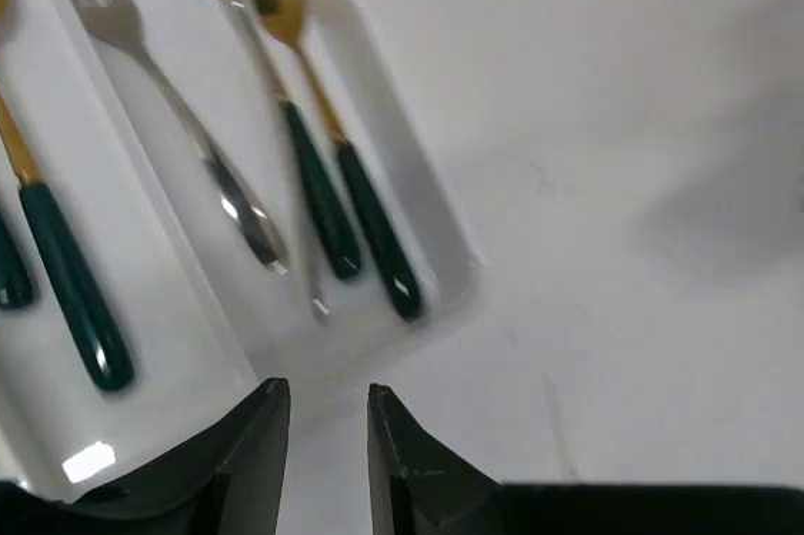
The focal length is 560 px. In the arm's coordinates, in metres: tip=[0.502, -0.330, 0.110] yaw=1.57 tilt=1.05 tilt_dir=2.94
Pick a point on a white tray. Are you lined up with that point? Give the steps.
White tray: pixel (53, 432)
Where the gripper would land, going straight down: (264, 398)
Error right in the picture ≈ -0.077 m
Error up in the picture ≈ -0.013 m
Picture right, in the arm's axes = (cos(yaw), sin(yaw)) = (cos(1.57), sin(1.57)) = (0.001, 1.000)
Picture up, in the arm's axes = (-sin(yaw), cos(yaw)) = (-1.000, 0.001)
Move = error right × picture right + error up × picture up = -0.077 × (0.001, 1.000) + (-0.013) × (-1.000, 0.001) = (0.013, -0.077) m
Target = tip + move = (0.502, -0.330) + (0.013, -0.077) = (0.515, -0.407) m
Distance to move = √(0.013² + (-0.077)²) = 0.078 m
Lined up (within 0.02 m)? 0.078 ≥ 0.02, so no
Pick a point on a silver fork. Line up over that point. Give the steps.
Silver fork: pixel (107, 9)
Where the gripper would land, going straight down: (264, 398)
Error right in the picture ≈ -0.068 m
Error up in the picture ≈ 0.148 m
Picture right, in the arm's axes = (cos(yaw), sin(yaw)) = (cos(1.57), sin(1.57)) = (0.001, 1.000)
Picture up, in the arm's axes = (-sin(yaw), cos(yaw)) = (-1.000, 0.001)
Move = error right × picture right + error up × picture up = -0.068 × (0.001, 1.000) + 0.148 × (-1.000, 0.001) = (-0.148, -0.068) m
Target = tip + move = (0.502, -0.330) + (-0.148, -0.068) = (0.354, -0.398) m
Distance to move = √((-0.148)² + (-0.068)²) = 0.163 m
Lined up before moving (within 0.02 m)? 0.163 ≥ 0.02, so no
